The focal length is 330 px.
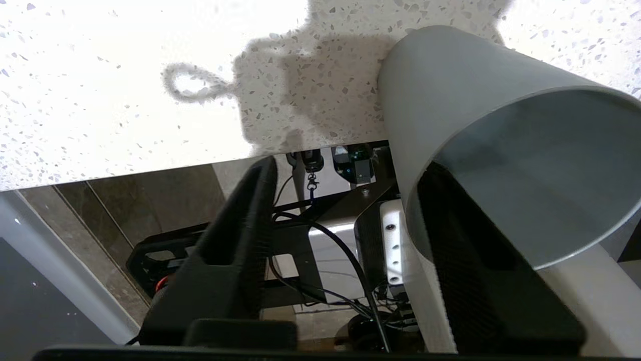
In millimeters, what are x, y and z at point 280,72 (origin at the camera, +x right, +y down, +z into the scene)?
(-23, -66, 191)

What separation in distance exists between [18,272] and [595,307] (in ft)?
2.715

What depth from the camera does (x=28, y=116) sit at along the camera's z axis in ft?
0.653

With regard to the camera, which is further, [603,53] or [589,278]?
[589,278]

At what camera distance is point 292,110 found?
0.206 m

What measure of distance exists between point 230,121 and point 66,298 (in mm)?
695

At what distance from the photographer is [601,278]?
234mm

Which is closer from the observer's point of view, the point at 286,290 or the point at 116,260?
the point at 286,290

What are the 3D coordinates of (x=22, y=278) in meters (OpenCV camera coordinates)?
(-0.547, 0.170, 0.597)

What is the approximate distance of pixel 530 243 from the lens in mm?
141

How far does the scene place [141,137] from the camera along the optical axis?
0.696 ft

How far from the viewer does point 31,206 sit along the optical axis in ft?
1.758

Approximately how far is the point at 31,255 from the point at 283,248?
0.513 m

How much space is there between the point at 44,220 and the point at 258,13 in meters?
0.604

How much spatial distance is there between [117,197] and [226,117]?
1.892 ft

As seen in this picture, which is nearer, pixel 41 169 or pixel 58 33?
pixel 58 33

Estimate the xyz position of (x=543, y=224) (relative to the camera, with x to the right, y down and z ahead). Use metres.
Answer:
(0.097, 0.017, 0.141)

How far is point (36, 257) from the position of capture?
573 mm

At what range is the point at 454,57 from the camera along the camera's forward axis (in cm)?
13.5

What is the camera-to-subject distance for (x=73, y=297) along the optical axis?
2.121 feet

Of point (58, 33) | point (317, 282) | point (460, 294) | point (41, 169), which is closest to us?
point (460, 294)

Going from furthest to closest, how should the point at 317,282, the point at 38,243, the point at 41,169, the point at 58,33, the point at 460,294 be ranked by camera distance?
the point at 38,243 > the point at 317,282 > the point at 41,169 > the point at 58,33 > the point at 460,294
